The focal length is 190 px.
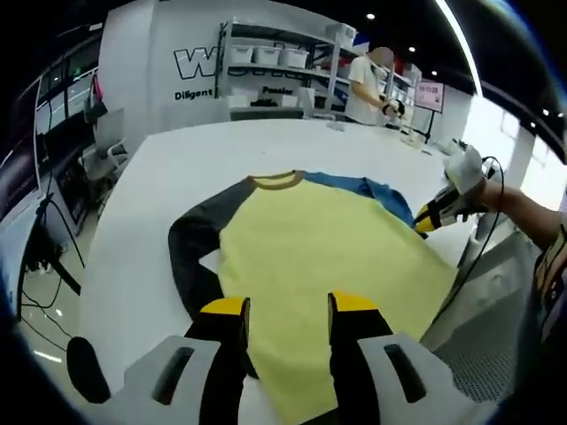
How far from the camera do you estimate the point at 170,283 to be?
0.202m

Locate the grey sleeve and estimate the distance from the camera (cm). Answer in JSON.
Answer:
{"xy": [190, 258], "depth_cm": 22.3}

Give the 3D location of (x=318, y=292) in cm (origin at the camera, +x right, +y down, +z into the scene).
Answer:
(3.9, 10.1, 21.9)

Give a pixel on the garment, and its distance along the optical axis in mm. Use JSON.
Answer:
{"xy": [328, 258], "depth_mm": 266}

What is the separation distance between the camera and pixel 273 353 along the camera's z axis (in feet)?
0.497

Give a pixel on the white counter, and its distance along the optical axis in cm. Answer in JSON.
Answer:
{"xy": [151, 204], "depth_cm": 32.7}

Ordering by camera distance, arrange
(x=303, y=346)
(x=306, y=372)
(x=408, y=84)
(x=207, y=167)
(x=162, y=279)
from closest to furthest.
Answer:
1. (x=306, y=372)
2. (x=303, y=346)
3. (x=162, y=279)
4. (x=207, y=167)
5. (x=408, y=84)

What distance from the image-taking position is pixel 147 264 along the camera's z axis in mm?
216

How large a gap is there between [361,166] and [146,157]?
780 millimetres

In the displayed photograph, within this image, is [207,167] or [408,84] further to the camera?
[408,84]

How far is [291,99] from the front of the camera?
2.178 m

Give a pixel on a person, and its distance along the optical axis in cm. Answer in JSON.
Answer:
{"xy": [365, 83], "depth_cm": 122.3}

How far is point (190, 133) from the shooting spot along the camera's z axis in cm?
78.4

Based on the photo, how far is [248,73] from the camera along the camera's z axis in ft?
6.969

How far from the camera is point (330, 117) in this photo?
212.2cm

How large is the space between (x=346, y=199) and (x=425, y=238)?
20.0 cm

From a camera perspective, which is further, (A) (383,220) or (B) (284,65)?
(B) (284,65)

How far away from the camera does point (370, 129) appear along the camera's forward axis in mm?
1311

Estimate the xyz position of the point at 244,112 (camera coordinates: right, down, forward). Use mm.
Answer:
(-562, -1310, 2193)

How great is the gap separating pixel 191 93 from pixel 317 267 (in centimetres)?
269.7

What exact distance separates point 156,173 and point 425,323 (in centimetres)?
68.3
